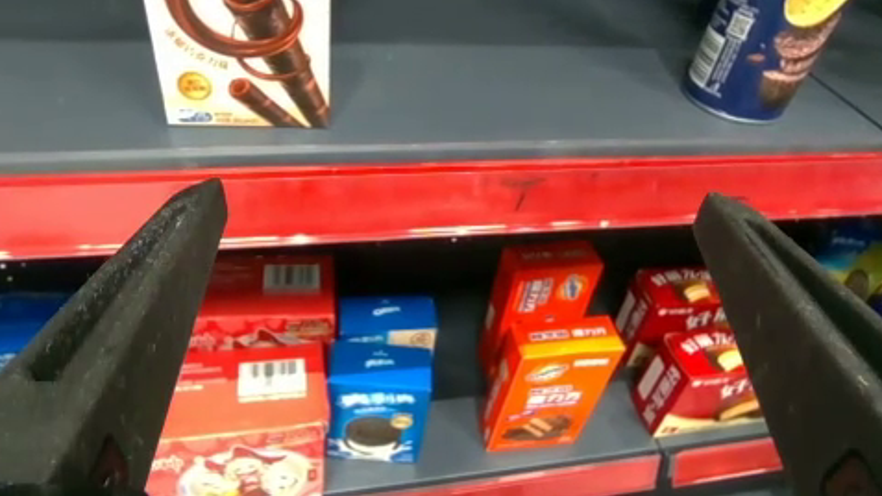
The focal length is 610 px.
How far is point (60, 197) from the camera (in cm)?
26.8
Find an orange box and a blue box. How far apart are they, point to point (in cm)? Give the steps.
Orange box: at (557, 361), depth ≈ 56.4 cm
Blue box: at (381, 372), depth ≈ 55.8 cm
Difference in the image plane ≈ 16.3 cm
Depth difference = 56.4 - 55.8 = 0.6 cm
Straight-line distance = sqrt(difference in the image plane^2 + depth difference^2) = sqrt(16.3^2 + 0.6^2) = 16.3 cm
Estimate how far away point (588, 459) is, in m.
0.66
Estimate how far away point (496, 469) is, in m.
0.64
